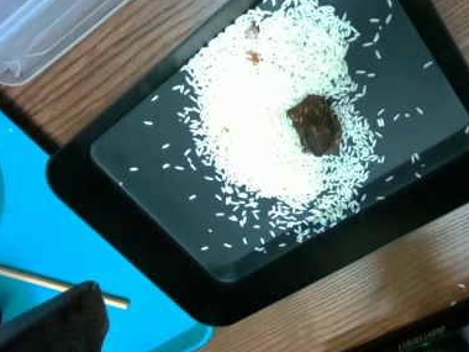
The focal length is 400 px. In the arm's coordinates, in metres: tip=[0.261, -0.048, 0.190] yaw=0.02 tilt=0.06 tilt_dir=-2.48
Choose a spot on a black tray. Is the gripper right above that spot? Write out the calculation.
Black tray: at (226, 282)
Spot straight below the gripper: (311, 79)
Offset right in the picture ≈ -0.073 m
Offset up in the picture ≈ -0.186 m
Picture right, in the arm's axes = (cos(yaw), sin(yaw)) = (cos(0.02), sin(0.02)) = (1.000, 0.020)
Picture up, in the arm's axes = (-sin(yaw), cos(yaw)) = (-0.020, 1.000)
Move = offset right × picture right + offset up × picture up = -0.073 × (1.000, 0.020) + (-0.186) × (-0.020, 1.000) = (-0.069, -0.187) m
New position = tip + move = (0.261, -0.048) + (-0.069, -0.187) = (0.192, -0.235) m
Distance to move = √((-0.069)² + (-0.187)²) = 0.199 m
Lined up (within 0.02 m)? 0.199 ≥ 0.02, so no
